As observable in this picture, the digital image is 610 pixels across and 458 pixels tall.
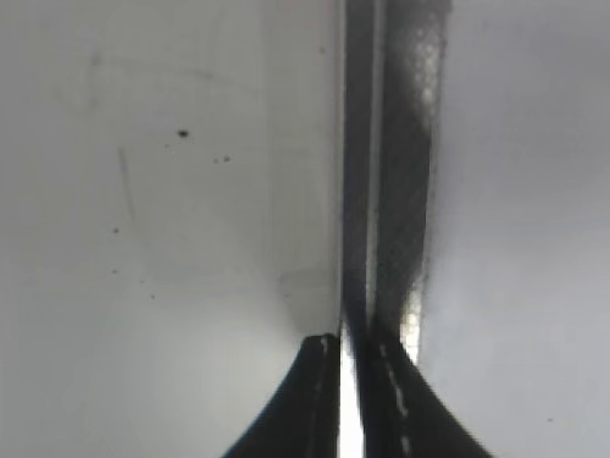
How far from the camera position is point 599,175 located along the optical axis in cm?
11.1

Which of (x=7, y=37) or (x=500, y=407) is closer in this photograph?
(x=7, y=37)

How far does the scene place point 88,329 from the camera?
0.13 metres

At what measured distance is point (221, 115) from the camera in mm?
109

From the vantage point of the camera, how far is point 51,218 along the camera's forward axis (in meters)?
0.12

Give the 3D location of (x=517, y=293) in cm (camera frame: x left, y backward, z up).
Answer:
(-4.4, -12.1, -1.3)

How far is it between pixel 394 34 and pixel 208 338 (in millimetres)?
74

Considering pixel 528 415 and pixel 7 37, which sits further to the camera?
pixel 528 415

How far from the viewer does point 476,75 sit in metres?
0.10

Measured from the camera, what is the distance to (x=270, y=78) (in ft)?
0.35

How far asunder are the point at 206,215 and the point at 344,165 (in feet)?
0.10

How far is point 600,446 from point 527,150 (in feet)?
0.24

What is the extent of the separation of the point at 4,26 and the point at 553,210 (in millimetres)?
103

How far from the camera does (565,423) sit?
5.27 inches

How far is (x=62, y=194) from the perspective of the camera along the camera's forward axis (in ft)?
0.39

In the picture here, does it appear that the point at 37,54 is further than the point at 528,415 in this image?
No

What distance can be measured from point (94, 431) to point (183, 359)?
29 mm

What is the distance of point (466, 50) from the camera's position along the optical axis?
0.10m

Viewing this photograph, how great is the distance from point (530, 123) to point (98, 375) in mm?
105

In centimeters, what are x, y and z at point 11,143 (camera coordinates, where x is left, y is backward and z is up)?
(5.2, -11.1, 1.5)

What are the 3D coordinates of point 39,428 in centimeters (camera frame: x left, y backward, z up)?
(6.1, -14.2, -4.5)
